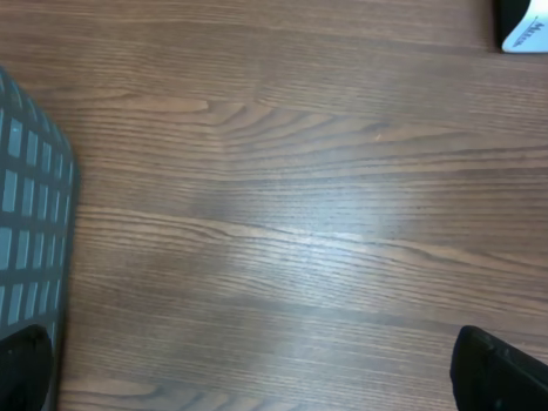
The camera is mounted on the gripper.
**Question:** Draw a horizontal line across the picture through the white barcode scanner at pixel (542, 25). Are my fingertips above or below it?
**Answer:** In the picture, the fingertips are below the white barcode scanner at pixel (542, 25).

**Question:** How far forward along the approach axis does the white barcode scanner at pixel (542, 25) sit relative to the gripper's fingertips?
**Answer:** 325 mm along the approach axis.

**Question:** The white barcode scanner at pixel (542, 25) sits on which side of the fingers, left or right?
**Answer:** Hmm, right.

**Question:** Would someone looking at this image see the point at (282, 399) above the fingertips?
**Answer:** No.

